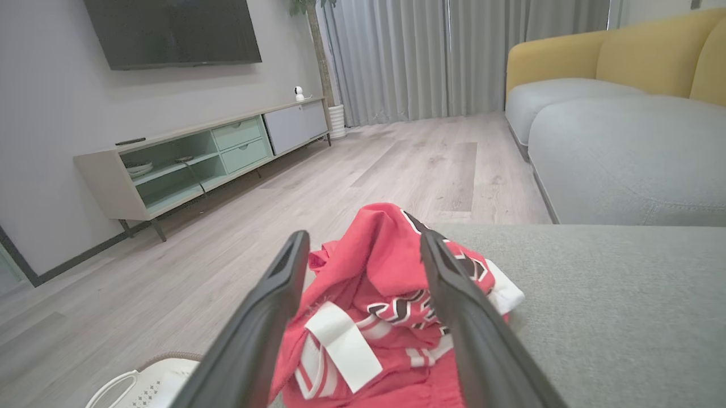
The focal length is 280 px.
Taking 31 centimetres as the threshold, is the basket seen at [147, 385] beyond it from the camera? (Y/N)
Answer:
Y.
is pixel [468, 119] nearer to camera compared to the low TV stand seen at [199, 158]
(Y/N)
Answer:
N.
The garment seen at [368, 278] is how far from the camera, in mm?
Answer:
216 millimetres.
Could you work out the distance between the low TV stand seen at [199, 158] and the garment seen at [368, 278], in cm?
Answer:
175 centimetres.
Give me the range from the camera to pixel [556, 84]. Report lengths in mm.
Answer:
1825 millimetres.
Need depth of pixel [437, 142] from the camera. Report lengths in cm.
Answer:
234 centimetres.
